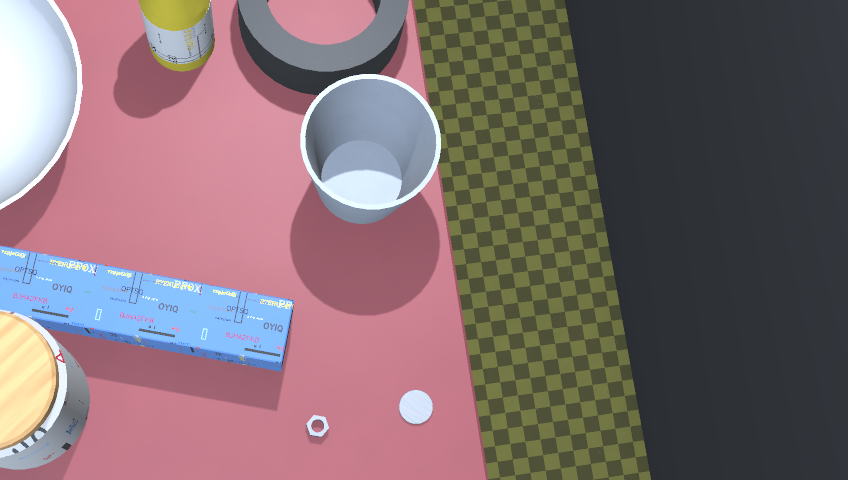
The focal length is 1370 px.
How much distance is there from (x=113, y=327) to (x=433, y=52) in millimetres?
946

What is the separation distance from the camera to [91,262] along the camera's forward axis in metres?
0.85

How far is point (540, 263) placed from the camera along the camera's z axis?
1671mm

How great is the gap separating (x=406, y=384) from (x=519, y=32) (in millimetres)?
925

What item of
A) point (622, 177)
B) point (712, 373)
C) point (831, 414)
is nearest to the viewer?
point (831, 414)

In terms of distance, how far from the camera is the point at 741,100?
3.950 feet

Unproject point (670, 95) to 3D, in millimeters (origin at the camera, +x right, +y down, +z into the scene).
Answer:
(251, -147, 1390)

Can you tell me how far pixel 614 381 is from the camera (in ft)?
5.41

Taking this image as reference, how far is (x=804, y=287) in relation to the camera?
1.12m

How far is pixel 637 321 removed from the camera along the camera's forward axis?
5.259 ft

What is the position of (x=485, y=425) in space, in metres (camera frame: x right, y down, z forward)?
(0.073, 0.220, 1.620)

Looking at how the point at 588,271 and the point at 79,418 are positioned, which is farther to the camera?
the point at 588,271

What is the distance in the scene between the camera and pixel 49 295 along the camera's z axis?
0.84 metres

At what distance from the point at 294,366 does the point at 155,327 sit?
97 mm

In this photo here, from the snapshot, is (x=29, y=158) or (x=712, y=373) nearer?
(x=29, y=158)

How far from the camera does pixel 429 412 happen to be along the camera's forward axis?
0.89 meters

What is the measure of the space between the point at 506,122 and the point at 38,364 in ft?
3.39
